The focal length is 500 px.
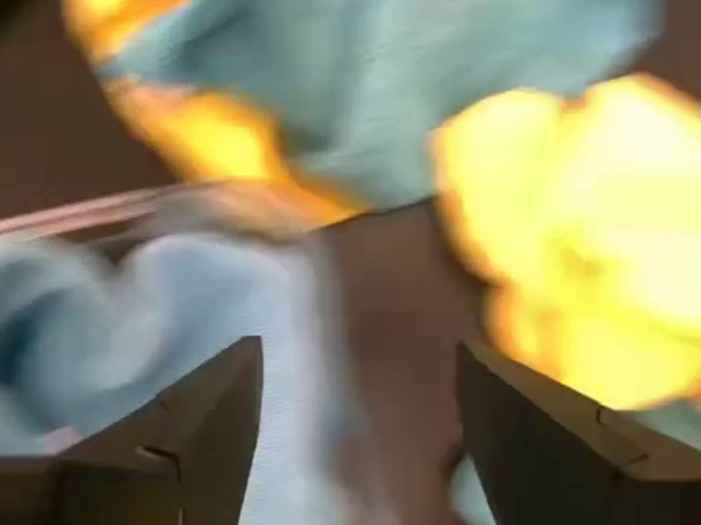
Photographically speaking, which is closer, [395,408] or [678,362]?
[678,362]

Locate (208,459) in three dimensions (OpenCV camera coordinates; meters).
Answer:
(-0.019, 0.027, 0.066)

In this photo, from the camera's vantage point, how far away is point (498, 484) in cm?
8.8

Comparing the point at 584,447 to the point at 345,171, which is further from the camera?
the point at 345,171

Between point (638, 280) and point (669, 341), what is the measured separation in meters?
0.03

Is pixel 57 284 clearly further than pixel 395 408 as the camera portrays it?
No

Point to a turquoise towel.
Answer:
(37,324)

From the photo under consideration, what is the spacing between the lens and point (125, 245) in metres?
0.23

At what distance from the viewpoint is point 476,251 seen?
0.22 meters

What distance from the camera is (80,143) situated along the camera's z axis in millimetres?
228

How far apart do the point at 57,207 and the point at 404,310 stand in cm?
17.2

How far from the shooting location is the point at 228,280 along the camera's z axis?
0.19 m

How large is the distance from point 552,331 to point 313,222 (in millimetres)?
114

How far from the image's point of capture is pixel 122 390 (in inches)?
7.18

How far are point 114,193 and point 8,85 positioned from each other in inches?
2.83

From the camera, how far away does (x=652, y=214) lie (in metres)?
0.22

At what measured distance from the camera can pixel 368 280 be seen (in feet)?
0.80

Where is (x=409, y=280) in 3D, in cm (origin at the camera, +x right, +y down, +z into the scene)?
(2.8, 0.9, 24.5)
